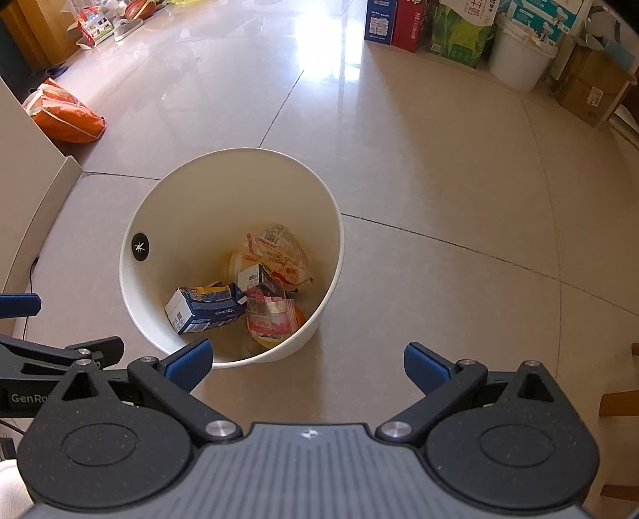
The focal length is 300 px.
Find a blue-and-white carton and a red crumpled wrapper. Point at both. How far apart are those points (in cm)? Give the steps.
Blue-and-white carton: pixel (204, 306), depth ≈ 34.8 cm
Red crumpled wrapper: pixel (270, 315), depth ≈ 35.9 cm
Difference in the image plane ≈ 8.2 cm
Depth difference = 35.9 − 34.8 = 1.1 cm
Distance = √(difference in the image plane² + depth difference²) = √(8.2² + 1.1²) = 8.3 cm
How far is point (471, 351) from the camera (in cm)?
48.5
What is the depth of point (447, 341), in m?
0.495
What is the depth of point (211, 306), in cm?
35.7
